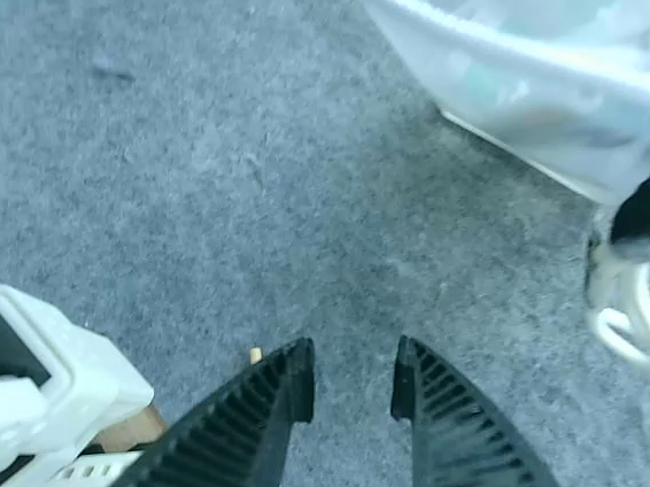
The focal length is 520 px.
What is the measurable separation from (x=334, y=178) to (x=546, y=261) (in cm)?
12.8

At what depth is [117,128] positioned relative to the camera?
0.324 meters

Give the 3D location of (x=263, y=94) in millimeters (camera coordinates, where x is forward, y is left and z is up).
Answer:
(330, 38, 93)

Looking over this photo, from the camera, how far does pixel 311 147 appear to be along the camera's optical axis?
31.4cm

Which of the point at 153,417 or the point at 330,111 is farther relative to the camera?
the point at 330,111

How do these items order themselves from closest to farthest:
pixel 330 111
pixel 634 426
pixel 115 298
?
pixel 634 426, pixel 115 298, pixel 330 111

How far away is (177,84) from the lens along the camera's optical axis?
1.102 ft

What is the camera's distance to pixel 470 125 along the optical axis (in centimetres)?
30.7

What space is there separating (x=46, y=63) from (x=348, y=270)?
24.0cm

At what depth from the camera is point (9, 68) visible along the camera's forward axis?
0.345 metres

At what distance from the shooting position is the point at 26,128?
32.7 cm

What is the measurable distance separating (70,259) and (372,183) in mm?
173

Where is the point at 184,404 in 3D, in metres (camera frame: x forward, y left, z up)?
(0.260, 0.070, -0.080)

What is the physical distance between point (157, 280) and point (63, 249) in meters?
0.057

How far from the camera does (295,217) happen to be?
29.6cm

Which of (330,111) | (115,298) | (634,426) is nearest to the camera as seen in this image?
(634,426)

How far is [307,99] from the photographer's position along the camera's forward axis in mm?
328

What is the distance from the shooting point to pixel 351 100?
326 mm

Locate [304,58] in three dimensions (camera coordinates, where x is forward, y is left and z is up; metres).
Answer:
(0.340, 0.013, 0.120)

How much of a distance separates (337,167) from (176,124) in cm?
10.3

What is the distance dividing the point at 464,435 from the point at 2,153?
0.328 m

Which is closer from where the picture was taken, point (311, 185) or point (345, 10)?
point (311, 185)

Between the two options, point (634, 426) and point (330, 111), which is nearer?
point (634, 426)
